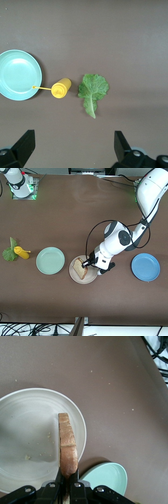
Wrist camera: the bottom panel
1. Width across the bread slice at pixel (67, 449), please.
0.7 in
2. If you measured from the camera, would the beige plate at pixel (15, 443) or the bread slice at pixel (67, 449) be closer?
the bread slice
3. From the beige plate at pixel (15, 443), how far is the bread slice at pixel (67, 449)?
5.9 in
